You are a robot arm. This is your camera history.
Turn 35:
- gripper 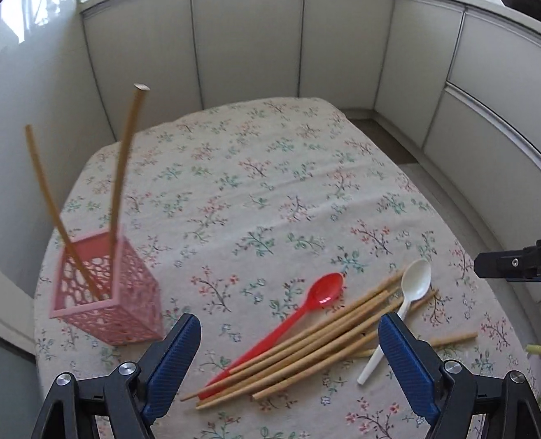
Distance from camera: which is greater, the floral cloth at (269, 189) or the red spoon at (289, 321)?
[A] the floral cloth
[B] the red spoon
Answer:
A
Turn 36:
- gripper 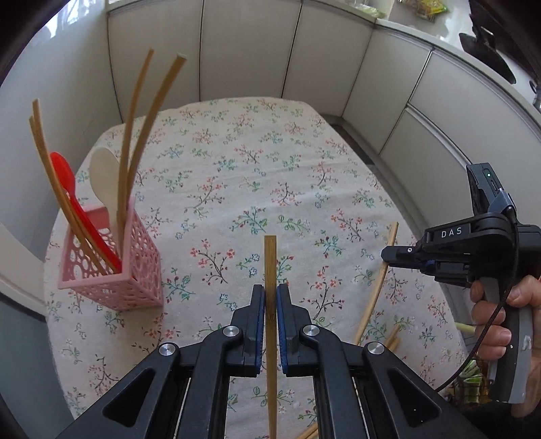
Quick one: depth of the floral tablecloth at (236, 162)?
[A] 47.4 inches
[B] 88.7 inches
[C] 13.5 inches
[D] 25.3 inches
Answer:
C
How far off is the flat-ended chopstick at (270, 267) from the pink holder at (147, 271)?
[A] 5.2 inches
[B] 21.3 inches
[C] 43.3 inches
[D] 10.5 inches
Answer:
A
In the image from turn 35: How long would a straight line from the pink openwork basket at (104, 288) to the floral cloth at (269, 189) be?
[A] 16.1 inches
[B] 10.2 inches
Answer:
B
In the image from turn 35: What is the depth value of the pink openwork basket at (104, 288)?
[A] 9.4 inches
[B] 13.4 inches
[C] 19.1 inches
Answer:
A
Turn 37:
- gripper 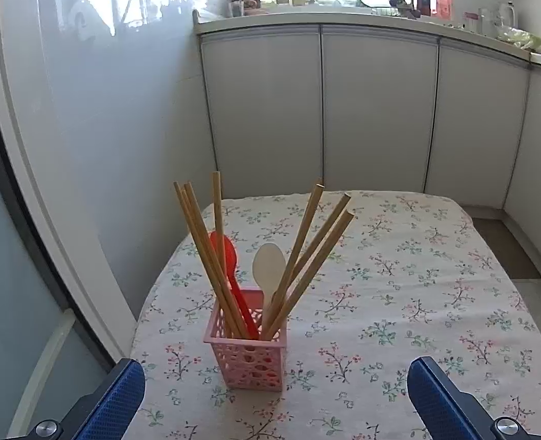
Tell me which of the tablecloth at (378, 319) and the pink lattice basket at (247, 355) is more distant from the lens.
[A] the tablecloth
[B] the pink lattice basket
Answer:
A
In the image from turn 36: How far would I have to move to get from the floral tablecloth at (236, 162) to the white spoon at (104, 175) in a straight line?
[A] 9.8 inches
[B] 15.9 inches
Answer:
A
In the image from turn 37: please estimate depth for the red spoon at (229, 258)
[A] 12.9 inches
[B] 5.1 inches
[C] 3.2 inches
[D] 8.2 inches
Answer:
A
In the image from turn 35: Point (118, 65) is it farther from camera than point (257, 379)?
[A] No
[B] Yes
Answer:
B
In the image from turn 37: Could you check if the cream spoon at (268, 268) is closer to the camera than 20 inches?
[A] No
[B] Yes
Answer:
B
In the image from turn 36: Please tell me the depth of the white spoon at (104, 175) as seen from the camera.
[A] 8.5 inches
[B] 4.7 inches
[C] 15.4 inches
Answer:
B
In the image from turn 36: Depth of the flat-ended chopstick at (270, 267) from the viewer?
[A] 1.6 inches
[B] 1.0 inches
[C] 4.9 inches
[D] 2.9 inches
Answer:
C
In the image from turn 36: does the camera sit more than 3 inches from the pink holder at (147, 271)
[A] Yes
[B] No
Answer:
A
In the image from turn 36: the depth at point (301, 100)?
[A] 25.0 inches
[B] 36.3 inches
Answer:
B
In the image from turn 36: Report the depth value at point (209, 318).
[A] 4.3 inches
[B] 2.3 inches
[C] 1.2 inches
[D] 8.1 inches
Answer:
D
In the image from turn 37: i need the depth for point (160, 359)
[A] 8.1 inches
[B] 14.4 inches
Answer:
B
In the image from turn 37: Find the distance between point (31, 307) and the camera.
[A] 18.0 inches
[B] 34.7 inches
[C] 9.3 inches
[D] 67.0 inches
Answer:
C
